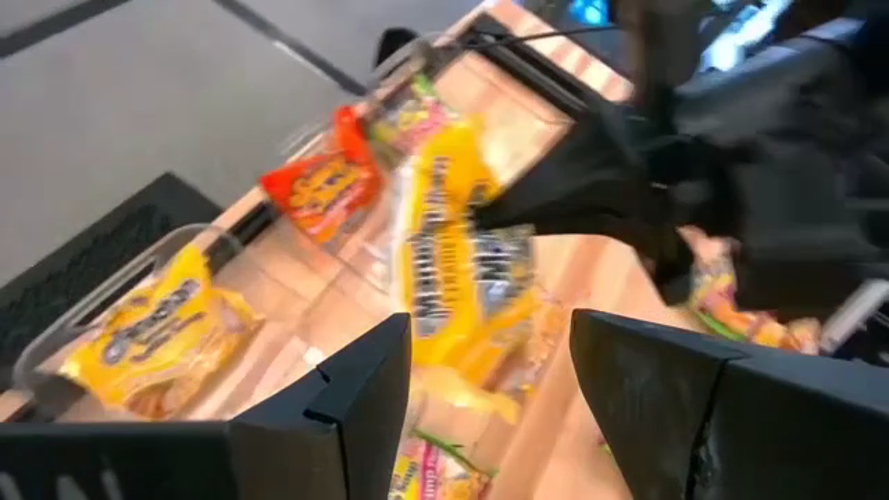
range to the yellow Maruchan packet at (181, 324) from gripper tips: 13.4 inches
